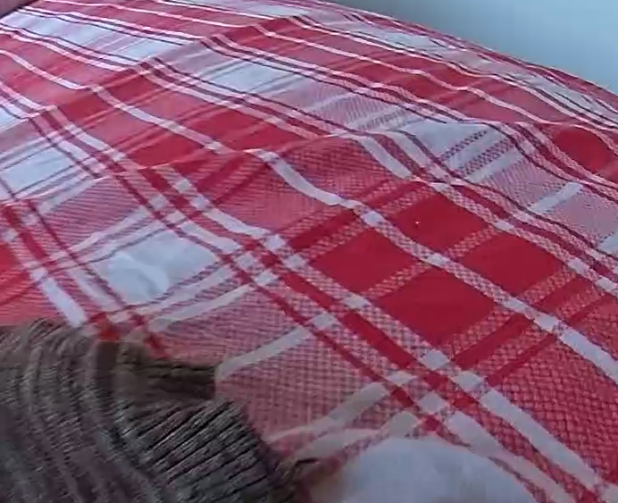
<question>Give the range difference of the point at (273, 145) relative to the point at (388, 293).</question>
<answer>Close to 0.101 metres.</answer>
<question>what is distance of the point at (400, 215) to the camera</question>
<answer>It's roughly 0.235 metres from the lens.</answer>
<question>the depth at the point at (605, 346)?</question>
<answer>Close to 0.165 metres.</answer>
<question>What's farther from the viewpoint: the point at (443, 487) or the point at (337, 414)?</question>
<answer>the point at (337, 414)</answer>
